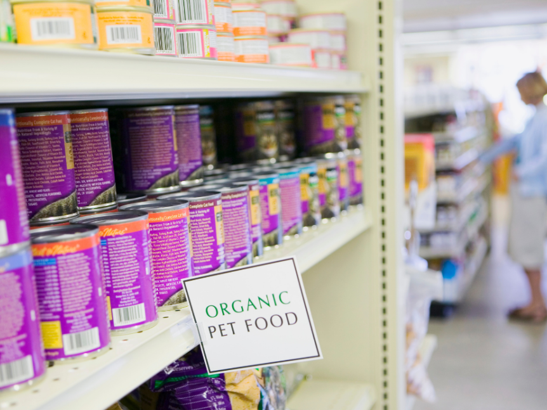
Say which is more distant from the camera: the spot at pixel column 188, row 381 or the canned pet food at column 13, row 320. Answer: spot at pixel column 188, row 381
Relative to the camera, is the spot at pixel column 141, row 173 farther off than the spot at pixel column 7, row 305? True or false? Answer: true
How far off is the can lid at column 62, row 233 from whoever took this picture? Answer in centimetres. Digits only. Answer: 84.7
